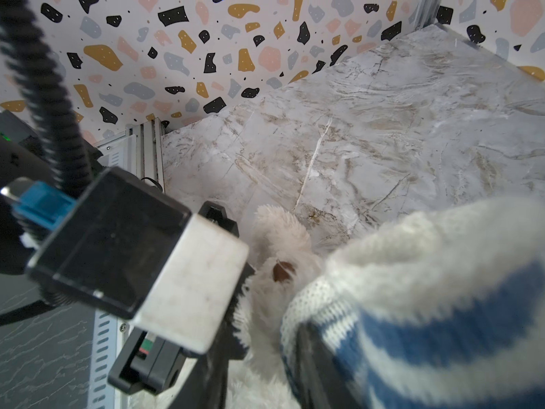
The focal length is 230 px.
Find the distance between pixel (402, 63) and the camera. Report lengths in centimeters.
51.7 centimeters
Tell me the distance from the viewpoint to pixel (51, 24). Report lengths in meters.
0.390 meters
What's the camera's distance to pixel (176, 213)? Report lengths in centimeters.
6.2 centimeters
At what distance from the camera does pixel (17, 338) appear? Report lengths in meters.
0.350 meters
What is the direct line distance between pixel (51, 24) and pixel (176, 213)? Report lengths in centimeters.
57.8 centimeters
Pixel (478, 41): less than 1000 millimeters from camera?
yes
